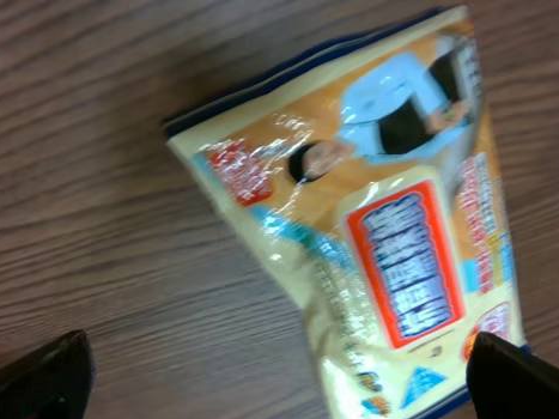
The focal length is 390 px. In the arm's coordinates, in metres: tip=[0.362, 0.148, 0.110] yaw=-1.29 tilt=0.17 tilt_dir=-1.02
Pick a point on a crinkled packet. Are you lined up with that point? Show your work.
Crinkled packet: at (336, 155)
Going straight down, the gripper lands at: (249, 226)
Gap right in the picture ≈ 0.036 m
Gap up in the picture ≈ 0.031 m
Picture right, in the arm's axes = (cos(yaw), sin(yaw)) = (cos(-1.29), sin(-1.29)) = (0.277, -0.961)
Picture up, in the arm's axes = (-sin(yaw), cos(yaw)) = (0.961, 0.277)
Move = gap right · picture right + gap up · picture up = 0.036 · (0.277, -0.961) + 0.031 · (0.961, 0.277) = (0.040, -0.026) m
Goal = tip + move = (0.362, 0.148) + (0.040, -0.026) = (0.402, 0.122) m
Length of the move = √(0.040² + (-0.026)²) = 0.048 m
Lined up (within 0.02 m)? 0.048 ≥ 0.02, so no
